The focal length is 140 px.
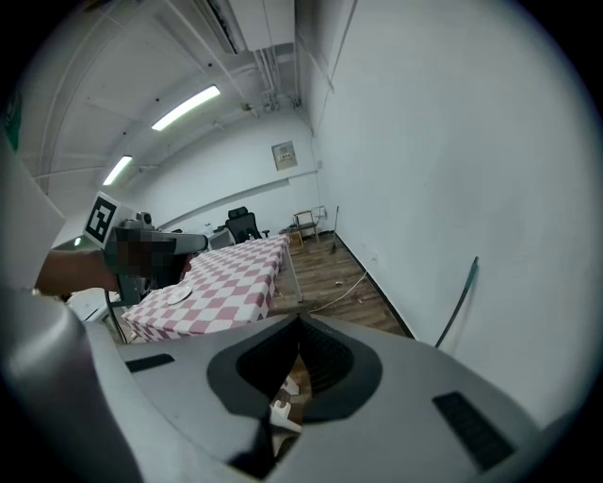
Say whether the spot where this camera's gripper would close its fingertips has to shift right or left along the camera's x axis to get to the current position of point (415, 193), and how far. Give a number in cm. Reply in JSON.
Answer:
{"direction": "right", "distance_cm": 56.6}

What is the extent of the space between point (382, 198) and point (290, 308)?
4.265 feet

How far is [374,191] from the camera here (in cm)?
98.2

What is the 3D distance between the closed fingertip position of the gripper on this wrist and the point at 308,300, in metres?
1.453

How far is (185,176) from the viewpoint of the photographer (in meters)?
2.699

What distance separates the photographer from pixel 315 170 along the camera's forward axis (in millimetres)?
2799

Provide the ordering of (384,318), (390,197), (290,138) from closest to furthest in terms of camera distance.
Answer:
(390,197) < (384,318) < (290,138)

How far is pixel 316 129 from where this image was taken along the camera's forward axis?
216.2 cm

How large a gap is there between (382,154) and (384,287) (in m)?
1.041

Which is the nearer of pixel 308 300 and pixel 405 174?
pixel 405 174

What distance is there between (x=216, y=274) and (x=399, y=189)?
1.174 m

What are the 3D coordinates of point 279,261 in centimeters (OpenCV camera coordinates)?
(-12.8, 9.7, 83.2)

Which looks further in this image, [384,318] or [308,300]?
[308,300]

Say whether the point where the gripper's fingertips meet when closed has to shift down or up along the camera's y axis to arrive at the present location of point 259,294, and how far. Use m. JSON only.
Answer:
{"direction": "down", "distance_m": 0.134}

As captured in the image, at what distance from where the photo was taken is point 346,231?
2.123m

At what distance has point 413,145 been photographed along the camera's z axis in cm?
47.0

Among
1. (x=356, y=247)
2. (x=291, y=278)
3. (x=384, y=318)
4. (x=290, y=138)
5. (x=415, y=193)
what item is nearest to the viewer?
(x=415, y=193)

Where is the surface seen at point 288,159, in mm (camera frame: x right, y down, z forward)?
(-256, -1798, 2726)

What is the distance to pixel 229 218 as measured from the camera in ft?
7.343

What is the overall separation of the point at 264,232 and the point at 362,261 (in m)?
1.500

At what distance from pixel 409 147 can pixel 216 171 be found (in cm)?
349.8

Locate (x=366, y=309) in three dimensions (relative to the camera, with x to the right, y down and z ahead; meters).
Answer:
(0.580, 0.574, 1.143)

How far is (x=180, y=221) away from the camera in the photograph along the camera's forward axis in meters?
3.109

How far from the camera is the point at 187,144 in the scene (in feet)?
7.998

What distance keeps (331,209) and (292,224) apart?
96.2cm

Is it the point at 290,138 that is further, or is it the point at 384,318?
the point at 290,138

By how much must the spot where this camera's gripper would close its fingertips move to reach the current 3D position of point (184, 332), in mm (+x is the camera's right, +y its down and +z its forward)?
(-414, 261, 273)
